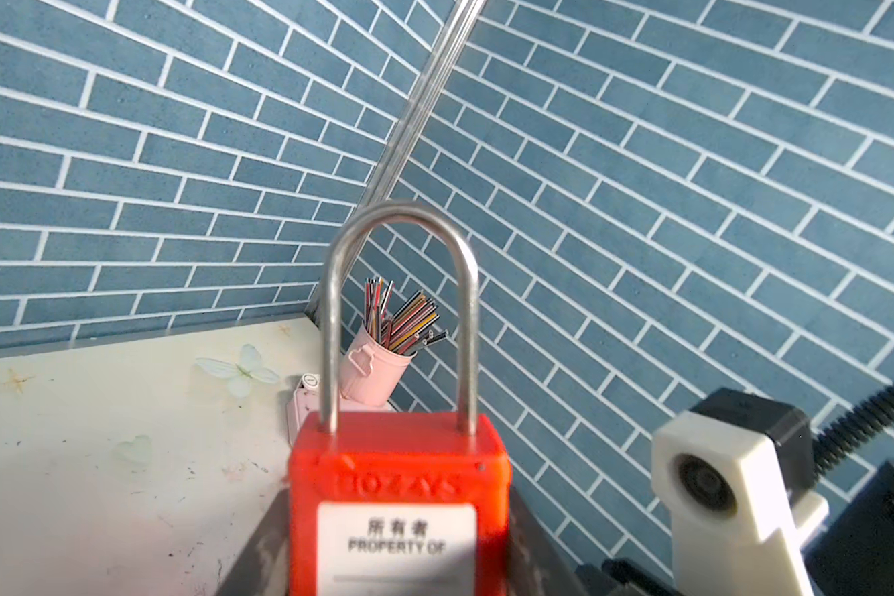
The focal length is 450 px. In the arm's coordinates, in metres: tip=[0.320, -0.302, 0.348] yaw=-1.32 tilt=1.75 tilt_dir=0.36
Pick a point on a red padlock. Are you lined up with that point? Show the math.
Red padlock: at (403, 480)
Where the gripper would land if lowered straight down: (388, 507)
Gap right in the picture: about -0.007 m (as if seen from straight overhead; perspective puts the point's pixel right of the landing spot)
Gap up in the picture: about -0.014 m (as if seen from straight overhead; perspective puts the point's pixel above the landing spot)
Picture right, in the arm's axes = (cos(yaw), sin(yaw)) = (cos(-1.32), sin(-1.32)) = (0.248, -0.969)
Picture up, in the arm's axes = (-sin(yaw), cos(yaw)) = (0.969, 0.248)
Move = gap right * picture right + gap up * picture up = -0.007 * (0.248, -0.969) + (-0.014) * (0.969, 0.248) = (-0.015, 0.003) m
Goal = tip + move = (0.320, -0.302) + (-0.015, 0.003) = (0.305, -0.299) m
Distance to move = sqrt((-0.015)^2 + 0.003^2) = 0.015 m
Lined up (within 0.02 m)? 0.015 < 0.02, so yes
